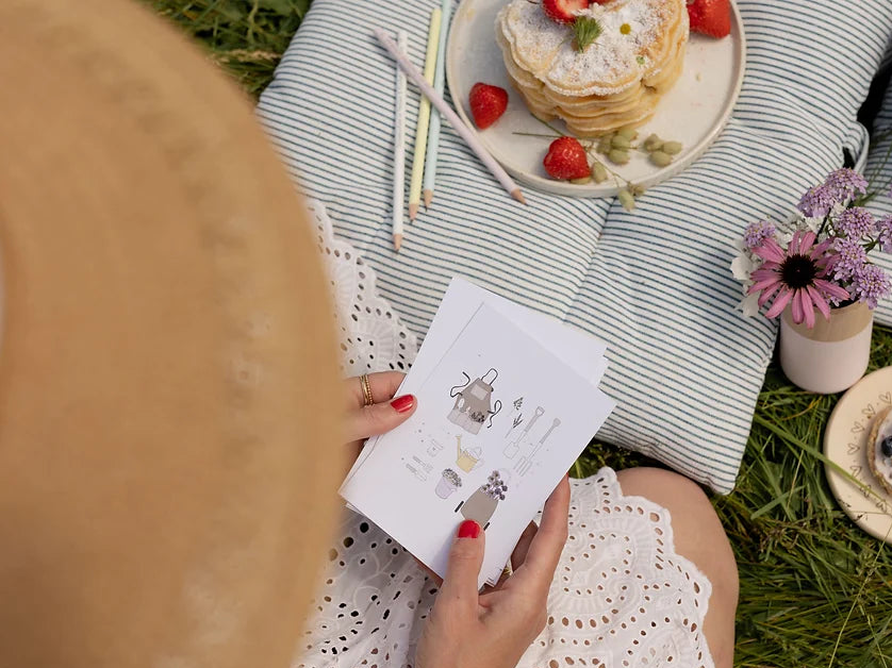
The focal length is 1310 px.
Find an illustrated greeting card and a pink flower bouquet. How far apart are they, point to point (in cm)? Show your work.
Illustrated greeting card: at (479, 440), depth ≈ 86.9 cm
Pink flower bouquet: at (824, 251), depth ≈ 86.3 cm
Offset in the image plane ≈ 26.1 cm
Depth offset = 86.9 − 86.3 = 0.6 cm
Distance = √(offset in the image plane² + depth offset²) = √(26.1² + 0.6²) = 26.1 cm
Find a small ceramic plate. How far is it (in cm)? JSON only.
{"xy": [890, 506], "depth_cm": 99.6}
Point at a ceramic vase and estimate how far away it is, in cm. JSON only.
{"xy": [827, 349], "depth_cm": 94.6}
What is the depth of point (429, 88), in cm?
99.7
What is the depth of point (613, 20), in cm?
92.8
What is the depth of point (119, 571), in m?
0.385
